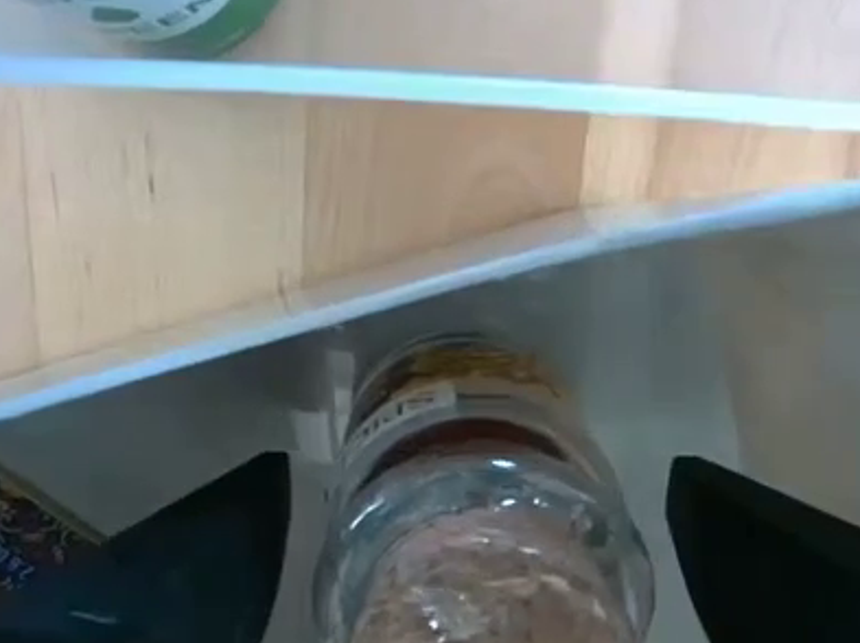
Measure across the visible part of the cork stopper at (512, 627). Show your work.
True span ≈ 2.9 cm
Edge pixels: (355, 627), (633, 627)
Span in the image = 633 - 355 = 278 px
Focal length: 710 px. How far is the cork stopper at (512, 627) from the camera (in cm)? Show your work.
Depth = focal length · true span / span in the image = 710 · 2.9 / 278 = 7.4 cm
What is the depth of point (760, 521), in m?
0.081
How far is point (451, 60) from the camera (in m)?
0.109
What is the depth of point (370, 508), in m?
0.081
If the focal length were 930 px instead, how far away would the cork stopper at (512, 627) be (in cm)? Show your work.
Depth = focal length · true span / span in the image = 930 · 2.9 / 278 = 9.7 cm
